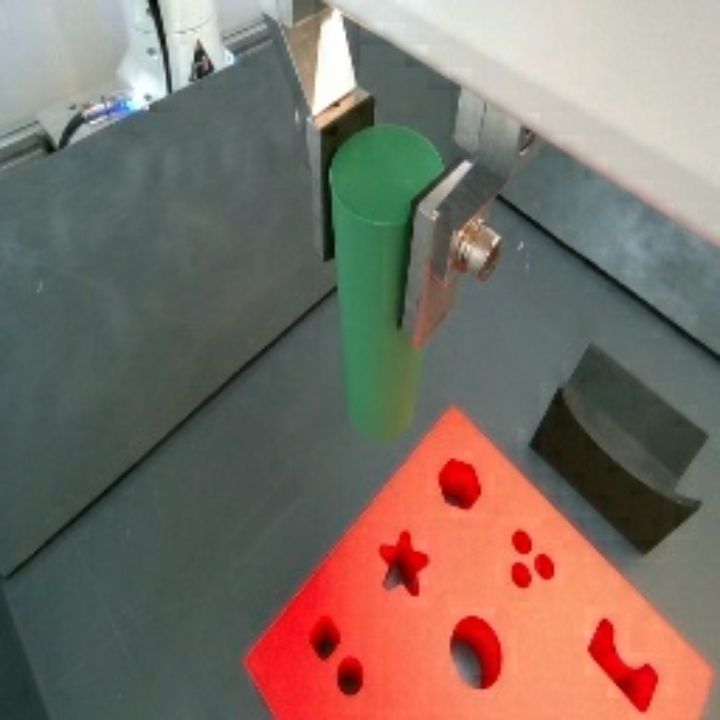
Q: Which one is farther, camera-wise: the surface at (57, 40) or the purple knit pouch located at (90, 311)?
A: There isn't a purple knit pouch in this view.
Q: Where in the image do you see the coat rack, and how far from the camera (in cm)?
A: I don't see a coat rack.
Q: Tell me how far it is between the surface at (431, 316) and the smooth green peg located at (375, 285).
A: roughly 1.9 cm
